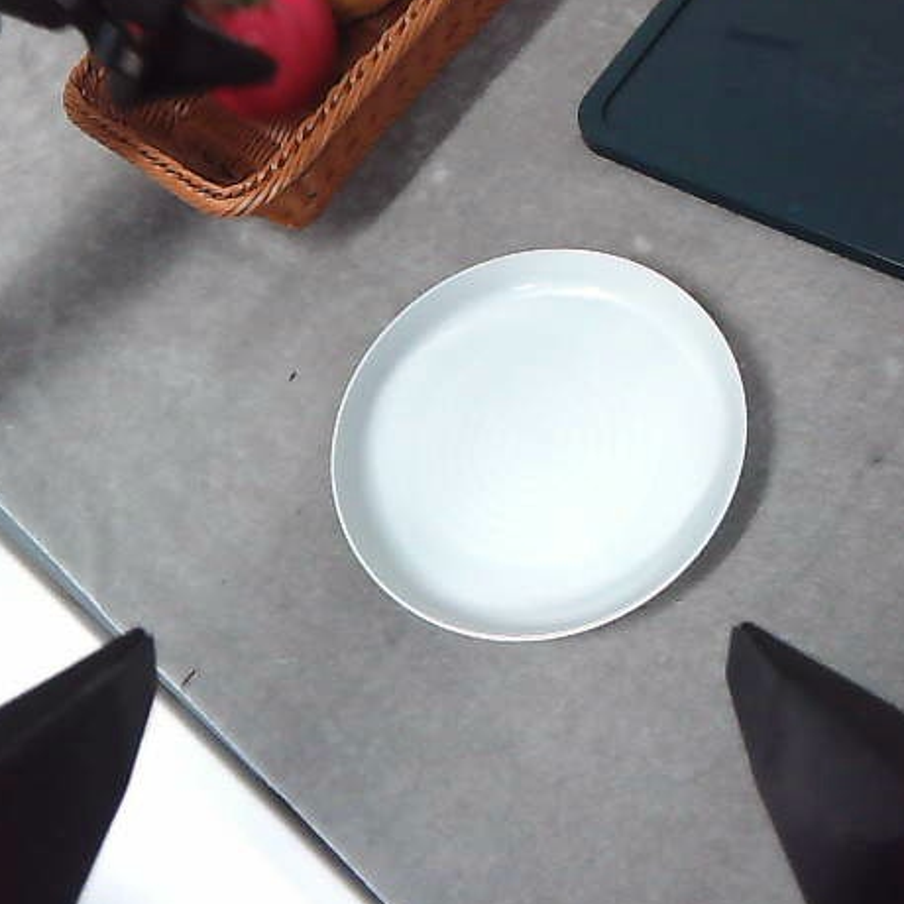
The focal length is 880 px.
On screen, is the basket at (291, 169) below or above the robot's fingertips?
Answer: above
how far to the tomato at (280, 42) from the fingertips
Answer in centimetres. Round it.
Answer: approximately 42 centimetres
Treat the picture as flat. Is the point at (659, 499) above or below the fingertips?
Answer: above
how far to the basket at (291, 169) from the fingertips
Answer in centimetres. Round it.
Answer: approximately 36 centimetres
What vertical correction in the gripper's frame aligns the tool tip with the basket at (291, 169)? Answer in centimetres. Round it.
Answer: up: 4 centimetres
